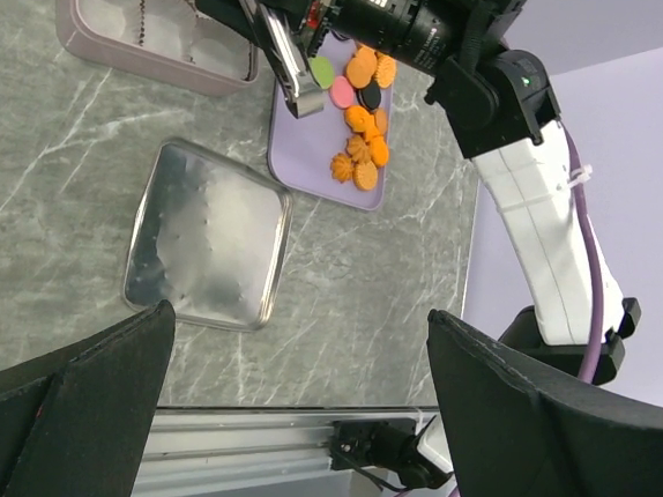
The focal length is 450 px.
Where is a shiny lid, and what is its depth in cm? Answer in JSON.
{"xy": [209, 236], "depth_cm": 51.0}
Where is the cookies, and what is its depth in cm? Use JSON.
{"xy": [358, 110], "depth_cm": 65.3}
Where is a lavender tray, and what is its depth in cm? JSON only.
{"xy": [300, 156], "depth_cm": 59.8}
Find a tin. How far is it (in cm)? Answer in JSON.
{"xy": [134, 59], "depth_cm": 41.6}
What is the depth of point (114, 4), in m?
0.420
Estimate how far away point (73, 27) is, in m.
0.377
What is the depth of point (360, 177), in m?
0.665
